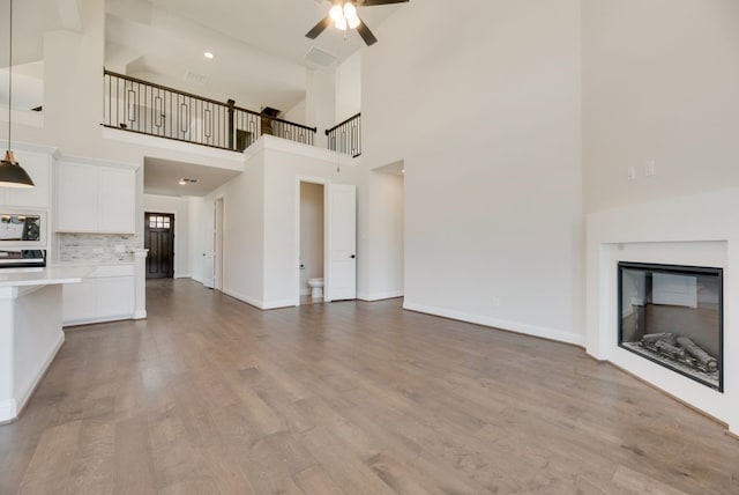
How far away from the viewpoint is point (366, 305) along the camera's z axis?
559 cm

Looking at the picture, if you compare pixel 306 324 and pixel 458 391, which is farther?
pixel 306 324

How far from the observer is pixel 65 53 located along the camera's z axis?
445cm

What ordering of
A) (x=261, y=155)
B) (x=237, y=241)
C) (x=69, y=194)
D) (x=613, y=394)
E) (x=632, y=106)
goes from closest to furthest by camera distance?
(x=613, y=394)
(x=632, y=106)
(x=69, y=194)
(x=261, y=155)
(x=237, y=241)

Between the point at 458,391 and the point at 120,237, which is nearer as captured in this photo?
the point at 458,391

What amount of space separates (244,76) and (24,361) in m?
7.78

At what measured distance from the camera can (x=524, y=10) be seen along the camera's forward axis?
12.0ft

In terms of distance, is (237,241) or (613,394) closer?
(613,394)

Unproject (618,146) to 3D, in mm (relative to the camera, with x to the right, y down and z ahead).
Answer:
(2195, -891, 2768)

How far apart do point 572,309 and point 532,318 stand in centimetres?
44

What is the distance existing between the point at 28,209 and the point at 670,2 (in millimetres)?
6625

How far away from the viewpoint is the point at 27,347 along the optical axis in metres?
2.19

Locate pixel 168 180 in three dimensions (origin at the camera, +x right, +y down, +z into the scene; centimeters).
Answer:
(-444, -146, 691)

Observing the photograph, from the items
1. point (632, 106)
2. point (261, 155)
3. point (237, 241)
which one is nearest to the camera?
point (632, 106)

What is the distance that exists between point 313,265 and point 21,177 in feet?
15.6

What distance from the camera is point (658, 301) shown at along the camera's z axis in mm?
2545

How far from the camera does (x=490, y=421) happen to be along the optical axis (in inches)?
74.0

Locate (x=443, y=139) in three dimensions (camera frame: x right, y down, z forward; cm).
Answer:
(110, -160, 464)

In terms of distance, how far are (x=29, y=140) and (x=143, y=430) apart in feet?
15.7

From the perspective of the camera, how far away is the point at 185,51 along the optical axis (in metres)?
6.93

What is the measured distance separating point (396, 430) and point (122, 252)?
5.02m

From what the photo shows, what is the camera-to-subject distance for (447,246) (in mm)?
4590

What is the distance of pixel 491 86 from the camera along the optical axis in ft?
13.2
